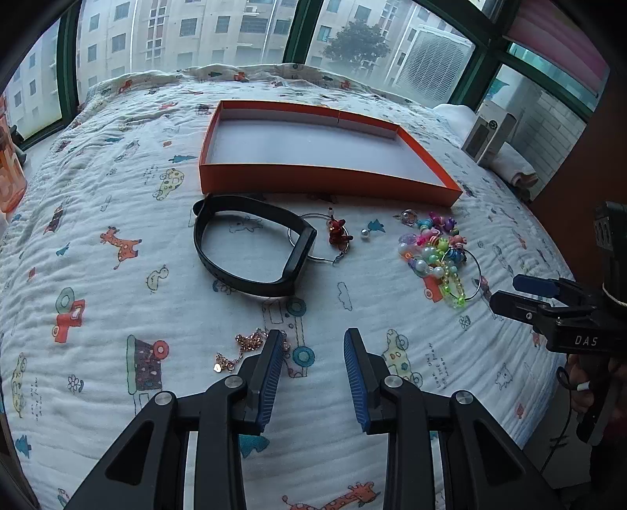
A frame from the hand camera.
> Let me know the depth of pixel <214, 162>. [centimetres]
roughly 21.7 centimetres
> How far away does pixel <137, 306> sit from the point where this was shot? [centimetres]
roughly 12.3 centimetres
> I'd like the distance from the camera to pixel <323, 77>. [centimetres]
roughly 46.3 centimetres
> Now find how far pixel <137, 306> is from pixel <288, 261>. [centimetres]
roughly 10.3 centimetres
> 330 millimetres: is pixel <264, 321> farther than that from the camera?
no
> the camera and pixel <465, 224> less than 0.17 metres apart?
no
